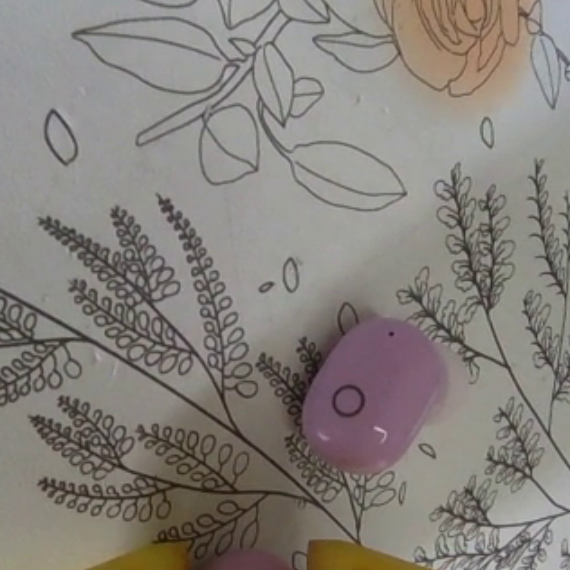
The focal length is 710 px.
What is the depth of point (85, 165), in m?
0.076
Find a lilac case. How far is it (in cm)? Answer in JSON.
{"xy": [381, 381], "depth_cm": 8.9}
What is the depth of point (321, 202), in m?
0.094
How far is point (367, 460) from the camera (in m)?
0.090
